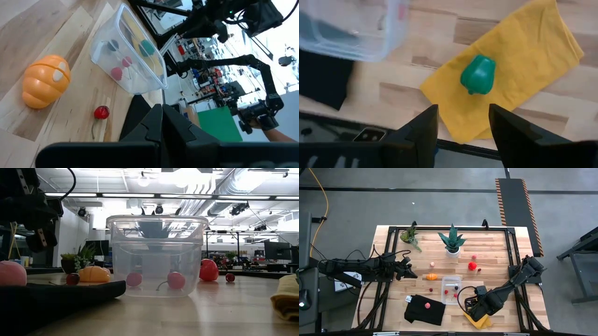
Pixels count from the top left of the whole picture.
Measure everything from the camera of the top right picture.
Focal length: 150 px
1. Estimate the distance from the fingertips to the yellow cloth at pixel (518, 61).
156 mm
